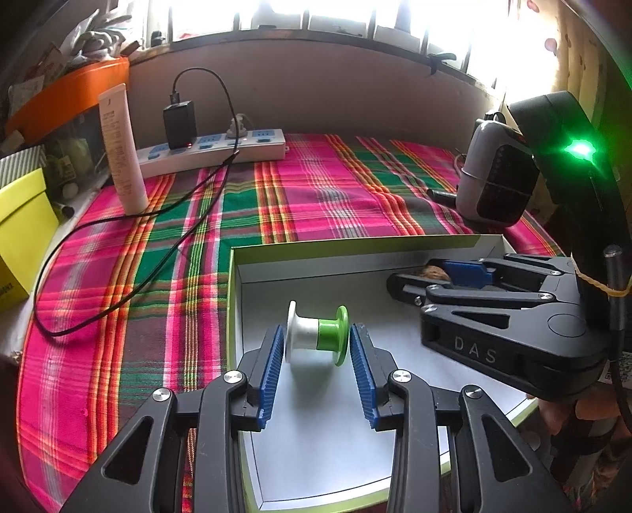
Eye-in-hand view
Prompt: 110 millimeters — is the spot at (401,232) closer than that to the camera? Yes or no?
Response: No

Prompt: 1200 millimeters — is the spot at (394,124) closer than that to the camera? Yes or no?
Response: Yes

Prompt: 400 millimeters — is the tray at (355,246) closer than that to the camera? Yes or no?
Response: Yes

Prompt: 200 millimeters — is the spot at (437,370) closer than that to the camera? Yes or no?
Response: Yes

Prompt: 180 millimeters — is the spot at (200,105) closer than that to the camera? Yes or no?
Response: No

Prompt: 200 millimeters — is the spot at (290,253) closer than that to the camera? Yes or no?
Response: Yes

